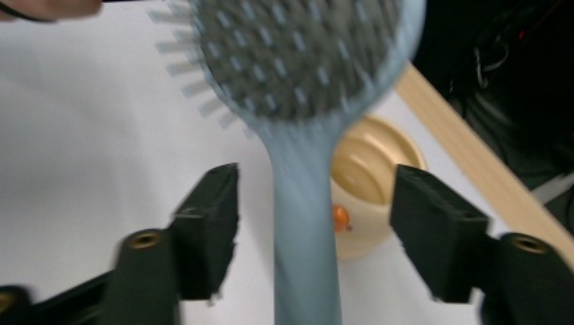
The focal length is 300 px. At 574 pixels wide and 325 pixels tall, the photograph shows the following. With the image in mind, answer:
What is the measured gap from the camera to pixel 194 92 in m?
0.340

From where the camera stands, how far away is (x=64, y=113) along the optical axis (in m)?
0.295

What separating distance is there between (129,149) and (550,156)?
6.027ft

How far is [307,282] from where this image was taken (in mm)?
118

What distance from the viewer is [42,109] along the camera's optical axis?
11.53 inches

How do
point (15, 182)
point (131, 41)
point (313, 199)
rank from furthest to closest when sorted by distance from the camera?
point (131, 41)
point (15, 182)
point (313, 199)

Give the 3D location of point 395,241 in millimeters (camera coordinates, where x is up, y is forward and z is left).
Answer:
(-79, 290, -108)

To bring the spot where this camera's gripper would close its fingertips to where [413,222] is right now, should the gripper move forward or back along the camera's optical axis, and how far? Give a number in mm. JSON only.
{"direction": "back", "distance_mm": 25}

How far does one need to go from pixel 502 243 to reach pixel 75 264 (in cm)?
27.6

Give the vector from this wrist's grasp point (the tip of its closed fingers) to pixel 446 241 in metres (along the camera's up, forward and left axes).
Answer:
(-0.013, -0.039, -0.031)

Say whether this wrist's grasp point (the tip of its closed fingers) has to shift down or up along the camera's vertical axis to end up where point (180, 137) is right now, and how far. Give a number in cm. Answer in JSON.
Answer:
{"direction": "up", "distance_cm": 3.3}

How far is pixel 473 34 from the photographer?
1.151 metres

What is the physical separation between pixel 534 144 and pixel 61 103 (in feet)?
5.205

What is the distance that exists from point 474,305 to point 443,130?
23.4cm

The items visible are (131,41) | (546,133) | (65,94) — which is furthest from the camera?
(546,133)

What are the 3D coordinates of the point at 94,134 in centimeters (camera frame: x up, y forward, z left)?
(2.7, 28.9, 19.0)

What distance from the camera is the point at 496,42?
1.351 meters

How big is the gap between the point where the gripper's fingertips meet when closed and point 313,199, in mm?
13

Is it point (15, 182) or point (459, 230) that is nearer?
point (459, 230)

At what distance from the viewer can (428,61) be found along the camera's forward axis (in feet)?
4.341

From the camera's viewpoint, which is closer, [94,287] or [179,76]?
[94,287]

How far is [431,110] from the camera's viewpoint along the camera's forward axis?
434 millimetres

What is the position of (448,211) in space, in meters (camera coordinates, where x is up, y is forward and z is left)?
(-0.012, 0.072, -0.040)

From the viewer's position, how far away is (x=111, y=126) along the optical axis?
297 mm

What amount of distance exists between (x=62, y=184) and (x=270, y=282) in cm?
20.1

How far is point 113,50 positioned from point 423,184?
388mm

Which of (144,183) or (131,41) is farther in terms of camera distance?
(131,41)
